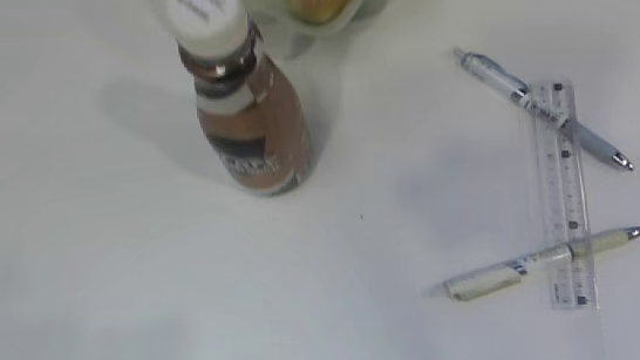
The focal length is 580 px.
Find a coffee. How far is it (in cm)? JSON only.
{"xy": [246, 114], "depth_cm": 29.1}
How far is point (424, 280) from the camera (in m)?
0.377
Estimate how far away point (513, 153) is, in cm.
39.8
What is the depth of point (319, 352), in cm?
36.7
